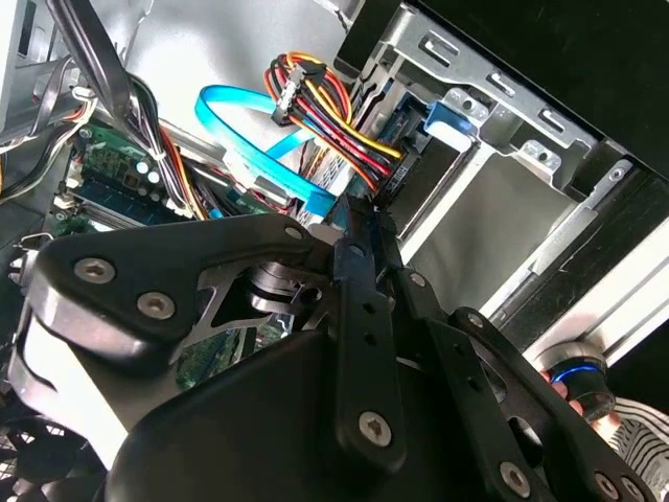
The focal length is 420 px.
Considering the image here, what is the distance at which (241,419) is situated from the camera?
0.06m

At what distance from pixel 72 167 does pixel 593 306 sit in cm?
45.6

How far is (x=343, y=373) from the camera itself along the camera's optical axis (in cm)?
7.1

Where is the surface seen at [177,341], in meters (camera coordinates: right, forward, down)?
(-0.026, 0.068, 0.015)

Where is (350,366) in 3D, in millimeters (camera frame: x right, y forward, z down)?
(3, 73, 21)

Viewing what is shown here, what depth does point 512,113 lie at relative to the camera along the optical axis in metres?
0.15

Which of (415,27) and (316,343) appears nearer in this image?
(316,343)

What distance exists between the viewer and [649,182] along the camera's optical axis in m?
0.14

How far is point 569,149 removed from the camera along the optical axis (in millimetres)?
146

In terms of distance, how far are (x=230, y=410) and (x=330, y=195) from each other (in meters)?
0.11

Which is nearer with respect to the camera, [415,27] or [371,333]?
[371,333]

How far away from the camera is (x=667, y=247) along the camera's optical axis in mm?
359

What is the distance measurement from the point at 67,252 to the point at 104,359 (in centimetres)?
2.0

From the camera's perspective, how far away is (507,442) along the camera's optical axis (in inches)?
2.87

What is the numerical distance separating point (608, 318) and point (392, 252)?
369 millimetres

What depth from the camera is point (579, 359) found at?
398 mm

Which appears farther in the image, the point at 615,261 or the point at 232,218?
the point at 615,261

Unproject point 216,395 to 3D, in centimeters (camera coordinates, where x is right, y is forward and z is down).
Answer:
(-1.8, 6.5, 2.3)

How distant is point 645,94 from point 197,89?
0.26 metres

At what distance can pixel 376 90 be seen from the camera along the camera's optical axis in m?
0.19

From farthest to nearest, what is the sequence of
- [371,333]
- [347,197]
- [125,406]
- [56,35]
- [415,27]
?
[56,35] > [347,197] > [415,27] > [371,333] > [125,406]

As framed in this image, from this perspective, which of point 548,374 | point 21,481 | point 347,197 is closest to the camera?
point 347,197

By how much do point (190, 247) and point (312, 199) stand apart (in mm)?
74
